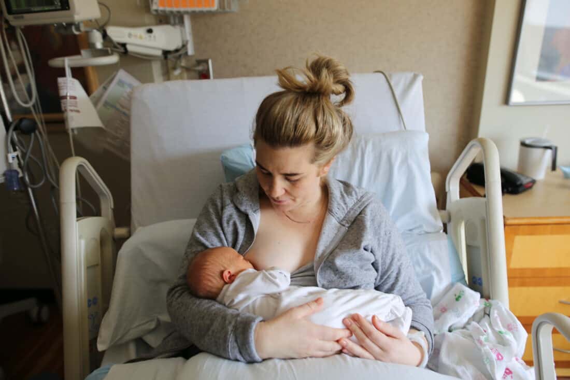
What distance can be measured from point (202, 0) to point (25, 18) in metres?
0.66

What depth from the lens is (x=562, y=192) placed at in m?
1.62

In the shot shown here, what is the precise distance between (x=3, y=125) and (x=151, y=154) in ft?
2.04

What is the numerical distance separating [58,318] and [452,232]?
2.10 meters

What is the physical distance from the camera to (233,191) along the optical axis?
44.7 inches

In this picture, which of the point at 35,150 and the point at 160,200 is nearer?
the point at 160,200

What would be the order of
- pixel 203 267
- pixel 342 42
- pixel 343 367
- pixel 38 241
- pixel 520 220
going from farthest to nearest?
pixel 38 241 > pixel 342 42 > pixel 520 220 > pixel 203 267 > pixel 343 367

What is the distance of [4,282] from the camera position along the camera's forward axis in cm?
227

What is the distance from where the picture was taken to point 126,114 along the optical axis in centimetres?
167

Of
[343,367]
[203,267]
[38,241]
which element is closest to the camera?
[343,367]

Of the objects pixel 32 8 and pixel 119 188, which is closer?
pixel 32 8

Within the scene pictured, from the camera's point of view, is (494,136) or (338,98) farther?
(494,136)

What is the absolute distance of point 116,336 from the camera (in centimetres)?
119

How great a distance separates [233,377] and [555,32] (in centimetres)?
181

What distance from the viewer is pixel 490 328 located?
105cm

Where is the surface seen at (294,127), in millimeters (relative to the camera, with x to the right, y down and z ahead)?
(22, -145, 904)

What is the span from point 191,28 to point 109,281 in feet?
3.69

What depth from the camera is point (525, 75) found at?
66.7 inches

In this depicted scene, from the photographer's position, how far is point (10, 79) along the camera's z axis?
168cm

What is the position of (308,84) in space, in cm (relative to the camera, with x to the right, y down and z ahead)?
(6, -25, 94)

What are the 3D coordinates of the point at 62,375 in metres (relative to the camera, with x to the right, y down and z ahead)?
(-1.02, 0.85, 1.80)

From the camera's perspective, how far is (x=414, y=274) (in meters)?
1.21

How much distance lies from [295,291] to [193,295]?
0.27m
